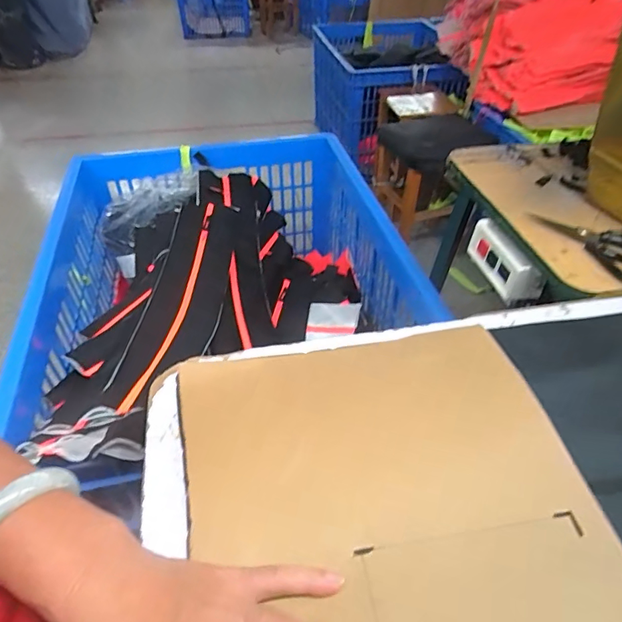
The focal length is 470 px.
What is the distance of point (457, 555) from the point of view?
28.7cm

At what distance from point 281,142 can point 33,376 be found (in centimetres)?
74.3

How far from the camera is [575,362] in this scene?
1.373 feet

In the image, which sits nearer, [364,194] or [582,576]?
[582,576]

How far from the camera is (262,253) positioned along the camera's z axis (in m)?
0.961

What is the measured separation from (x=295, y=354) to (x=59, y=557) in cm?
22.2

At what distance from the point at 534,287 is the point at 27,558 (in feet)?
1.755

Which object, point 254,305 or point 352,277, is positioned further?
point 352,277

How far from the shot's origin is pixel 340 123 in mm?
1967

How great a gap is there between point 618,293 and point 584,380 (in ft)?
0.429

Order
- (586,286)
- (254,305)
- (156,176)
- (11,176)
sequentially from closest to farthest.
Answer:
(586,286) < (254,305) < (156,176) < (11,176)

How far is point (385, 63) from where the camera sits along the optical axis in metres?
1.848

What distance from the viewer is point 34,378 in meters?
0.668

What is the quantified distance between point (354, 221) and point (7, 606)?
2.922ft

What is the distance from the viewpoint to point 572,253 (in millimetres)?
513

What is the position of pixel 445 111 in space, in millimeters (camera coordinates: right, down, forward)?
(463, -685, 1598)

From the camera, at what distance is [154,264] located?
0.942 metres

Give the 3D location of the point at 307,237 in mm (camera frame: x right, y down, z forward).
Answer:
(-10, -199, 1265)

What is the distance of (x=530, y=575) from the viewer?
28.1 cm

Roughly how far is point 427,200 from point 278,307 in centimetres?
87.5

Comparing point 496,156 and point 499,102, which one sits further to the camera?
point 499,102

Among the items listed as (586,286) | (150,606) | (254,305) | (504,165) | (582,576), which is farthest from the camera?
(254,305)

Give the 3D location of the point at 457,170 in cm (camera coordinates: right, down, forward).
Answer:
(21.1, -20.2, 67.1)
